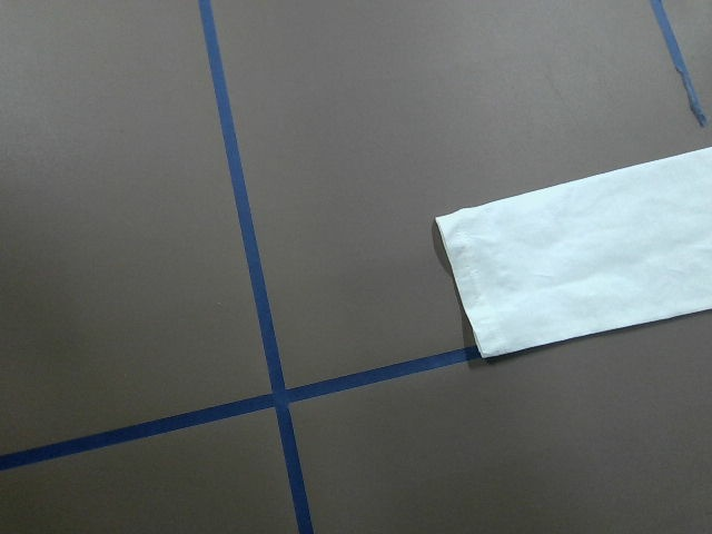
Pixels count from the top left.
### Answer this for the image: the surface at (535, 177) closer to the camera than the surface at (194, 476)?
No

### What's the camera depth reading for the surface at (66, 316)?
About 38.2 centimeters

### What's the straight distance from the surface at (567, 241) over to the surface at (300, 470)?
About 27.4 centimeters

### Is it more than 51 centimeters from the camera to the surface at (33, 402)?
No

### Work out how far the surface at (567, 241) is from the camera's viewpoint.
About 42.1 centimeters

### Depth to the surface at (300, 470), please.
About 37.5 centimeters

